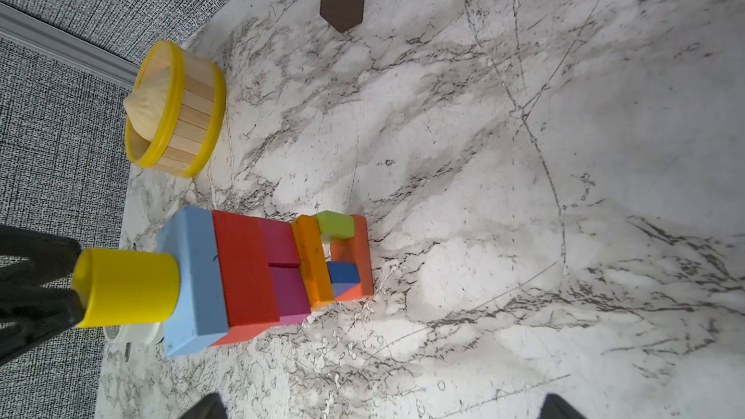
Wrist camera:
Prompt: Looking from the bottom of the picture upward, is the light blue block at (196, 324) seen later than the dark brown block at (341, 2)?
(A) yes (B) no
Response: (B) no

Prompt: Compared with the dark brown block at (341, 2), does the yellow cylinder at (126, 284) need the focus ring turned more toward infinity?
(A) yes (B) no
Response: (B) no

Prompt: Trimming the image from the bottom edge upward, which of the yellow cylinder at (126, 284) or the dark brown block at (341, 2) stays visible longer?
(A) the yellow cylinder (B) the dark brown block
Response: (B) the dark brown block

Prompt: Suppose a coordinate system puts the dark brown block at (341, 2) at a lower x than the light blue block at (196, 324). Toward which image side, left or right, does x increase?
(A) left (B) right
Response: (A) left

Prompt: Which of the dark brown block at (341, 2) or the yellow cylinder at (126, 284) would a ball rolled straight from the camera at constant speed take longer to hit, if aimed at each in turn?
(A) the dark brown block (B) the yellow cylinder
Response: (A) the dark brown block

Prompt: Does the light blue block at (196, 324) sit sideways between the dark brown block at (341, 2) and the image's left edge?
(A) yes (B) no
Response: (A) yes

